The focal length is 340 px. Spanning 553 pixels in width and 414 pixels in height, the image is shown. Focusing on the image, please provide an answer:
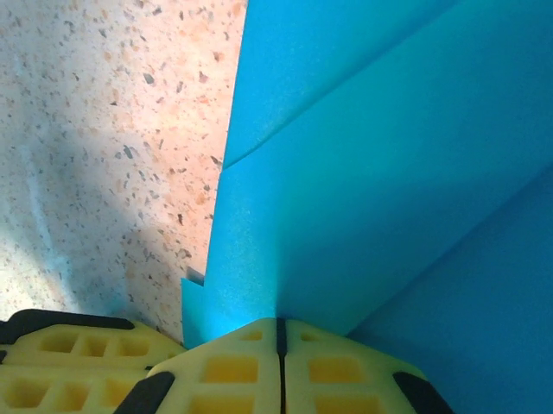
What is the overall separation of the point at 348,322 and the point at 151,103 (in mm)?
81

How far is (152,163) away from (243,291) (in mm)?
49

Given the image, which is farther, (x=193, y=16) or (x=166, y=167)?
(x=166, y=167)

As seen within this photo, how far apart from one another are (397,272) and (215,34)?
6.9 cm

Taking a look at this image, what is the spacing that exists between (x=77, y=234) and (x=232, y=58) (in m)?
0.11

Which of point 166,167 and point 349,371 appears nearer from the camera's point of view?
point 349,371

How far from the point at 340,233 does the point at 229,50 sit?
0.05m

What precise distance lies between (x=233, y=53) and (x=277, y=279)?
0.06 metres

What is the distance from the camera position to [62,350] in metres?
0.11

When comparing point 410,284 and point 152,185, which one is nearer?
point 410,284

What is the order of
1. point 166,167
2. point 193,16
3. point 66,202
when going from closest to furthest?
point 193,16, point 166,167, point 66,202

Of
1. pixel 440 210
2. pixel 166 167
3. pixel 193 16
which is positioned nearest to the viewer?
pixel 440 210

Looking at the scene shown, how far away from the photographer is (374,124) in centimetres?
6.1

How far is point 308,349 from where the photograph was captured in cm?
7.1

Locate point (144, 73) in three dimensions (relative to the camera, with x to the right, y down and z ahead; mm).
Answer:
(-39, -40, 98)

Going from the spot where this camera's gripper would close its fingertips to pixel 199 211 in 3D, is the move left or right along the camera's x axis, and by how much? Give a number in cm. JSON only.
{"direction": "left", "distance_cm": 2.5}

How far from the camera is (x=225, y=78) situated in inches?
3.27

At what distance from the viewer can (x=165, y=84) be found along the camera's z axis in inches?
3.72

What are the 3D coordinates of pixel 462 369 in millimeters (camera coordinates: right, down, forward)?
(36, 31, 66)

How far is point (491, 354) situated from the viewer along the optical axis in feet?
0.20

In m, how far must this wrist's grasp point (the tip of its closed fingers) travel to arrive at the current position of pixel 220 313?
0.02

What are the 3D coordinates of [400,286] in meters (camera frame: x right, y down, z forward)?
(0.025, 0.015, 0.068)

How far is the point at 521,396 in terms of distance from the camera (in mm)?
61

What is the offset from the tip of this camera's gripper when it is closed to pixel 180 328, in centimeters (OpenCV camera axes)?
(-3.7, 0.8, 3.0)

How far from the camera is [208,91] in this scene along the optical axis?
0.285ft

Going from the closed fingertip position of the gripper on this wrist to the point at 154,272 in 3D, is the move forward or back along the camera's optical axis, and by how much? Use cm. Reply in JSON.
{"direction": "forward", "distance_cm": 2.9}

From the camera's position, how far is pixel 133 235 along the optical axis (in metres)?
0.12
